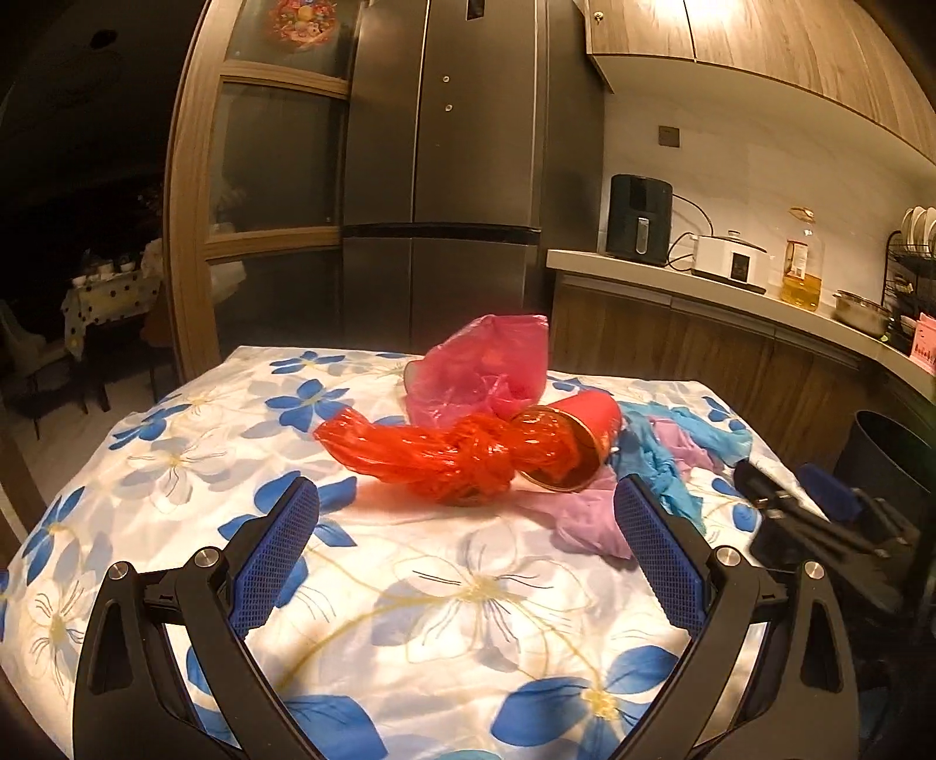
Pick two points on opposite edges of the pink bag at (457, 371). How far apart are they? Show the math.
Physical size: about 11.5 cm
Edge pixels: (404, 379), (548, 360)
Size in the image = sqrt((548 - 404)^2 + (379 - 360)^2) = 145 px
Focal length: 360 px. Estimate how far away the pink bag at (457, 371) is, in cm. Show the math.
Depth = focal length * physical size / size in the image = 360 * 11.5 / 145 = 28.6 cm
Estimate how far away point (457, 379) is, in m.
0.288
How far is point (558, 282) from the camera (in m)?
0.913
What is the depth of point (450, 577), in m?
0.176
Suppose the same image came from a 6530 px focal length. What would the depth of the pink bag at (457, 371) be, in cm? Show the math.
Depth = focal length * physical size / size in the image = 6530 * 11.5 / 145 = 517.9 cm
